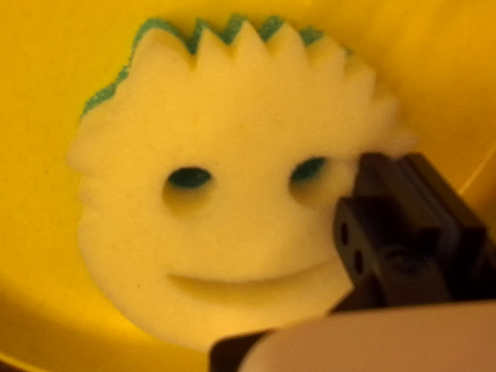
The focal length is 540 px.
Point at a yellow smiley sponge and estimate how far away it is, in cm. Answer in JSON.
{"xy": [231, 126], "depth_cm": 14.5}
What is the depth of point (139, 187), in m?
0.150
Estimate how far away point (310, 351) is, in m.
0.074
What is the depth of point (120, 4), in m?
0.161
